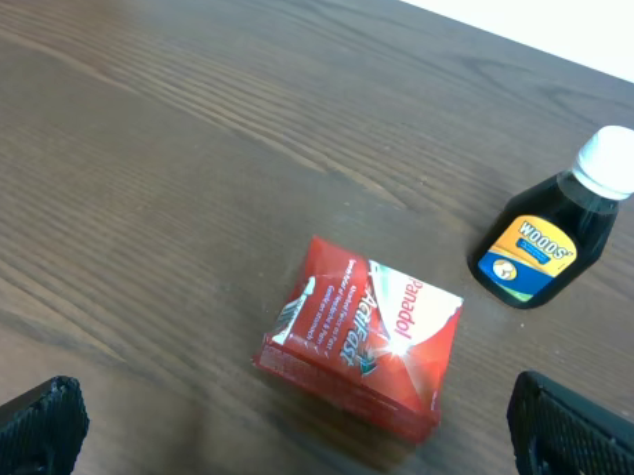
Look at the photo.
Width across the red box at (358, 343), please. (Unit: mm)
The red box at (358, 343): about 78 millimeters.

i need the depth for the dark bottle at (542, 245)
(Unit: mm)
The camera is 234 millimeters from the dark bottle at (542, 245).

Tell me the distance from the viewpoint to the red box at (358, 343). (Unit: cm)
It's roughly 20.3 centimeters from the lens.

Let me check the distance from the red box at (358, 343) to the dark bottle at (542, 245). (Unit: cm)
About 11.5 centimeters.

